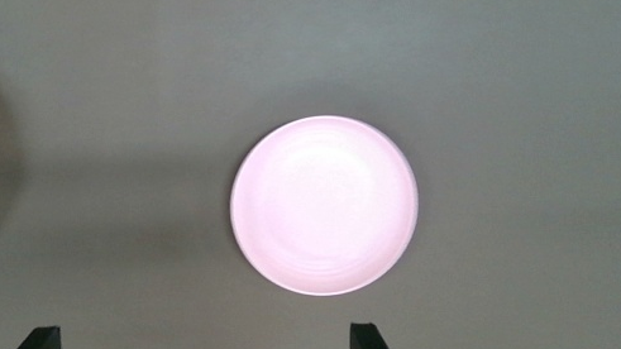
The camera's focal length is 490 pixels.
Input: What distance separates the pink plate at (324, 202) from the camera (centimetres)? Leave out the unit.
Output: 53.7
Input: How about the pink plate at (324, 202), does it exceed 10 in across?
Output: no
